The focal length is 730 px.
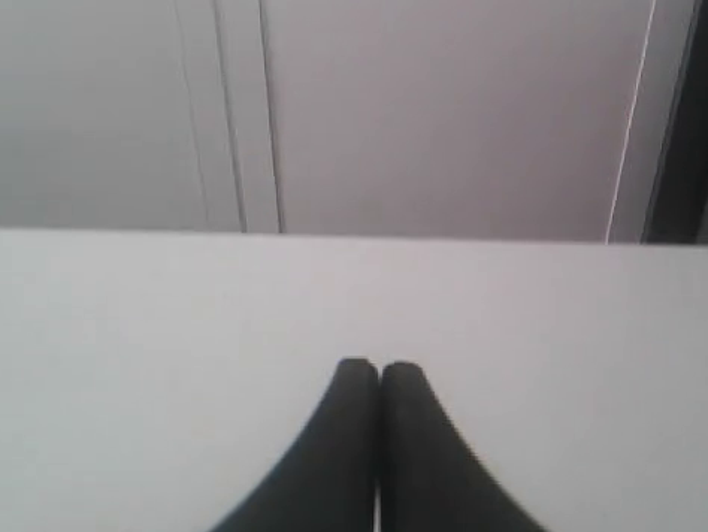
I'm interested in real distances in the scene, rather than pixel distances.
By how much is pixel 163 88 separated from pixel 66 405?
1.533ft

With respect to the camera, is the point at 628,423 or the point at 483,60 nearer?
the point at 628,423

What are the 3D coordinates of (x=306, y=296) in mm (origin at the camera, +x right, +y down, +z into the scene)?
(-42, 27, 658)

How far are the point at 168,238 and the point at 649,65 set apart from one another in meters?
0.56

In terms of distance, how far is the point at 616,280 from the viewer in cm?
65.2

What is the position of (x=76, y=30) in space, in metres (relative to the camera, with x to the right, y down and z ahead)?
(-0.332, -0.282, 0.883)

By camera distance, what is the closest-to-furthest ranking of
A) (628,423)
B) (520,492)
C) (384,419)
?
(520,492)
(384,419)
(628,423)

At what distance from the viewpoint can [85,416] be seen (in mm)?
558

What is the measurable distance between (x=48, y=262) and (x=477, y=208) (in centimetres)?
50.4

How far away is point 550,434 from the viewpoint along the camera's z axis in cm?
51.5

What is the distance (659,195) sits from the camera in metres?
0.89

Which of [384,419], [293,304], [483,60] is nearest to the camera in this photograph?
[384,419]

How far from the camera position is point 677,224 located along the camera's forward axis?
895 mm

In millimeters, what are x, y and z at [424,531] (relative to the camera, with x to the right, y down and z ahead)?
(7, 24, 69)

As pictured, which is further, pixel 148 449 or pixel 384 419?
pixel 148 449

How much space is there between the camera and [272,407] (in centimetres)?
55.3

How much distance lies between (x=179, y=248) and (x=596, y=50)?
0.51m

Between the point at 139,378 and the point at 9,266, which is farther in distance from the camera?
the point at 9,266

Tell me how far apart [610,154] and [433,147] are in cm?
21.3

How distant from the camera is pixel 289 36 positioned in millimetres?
854

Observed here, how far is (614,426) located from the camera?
518mm

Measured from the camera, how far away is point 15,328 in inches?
25.46

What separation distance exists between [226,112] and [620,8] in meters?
0.48
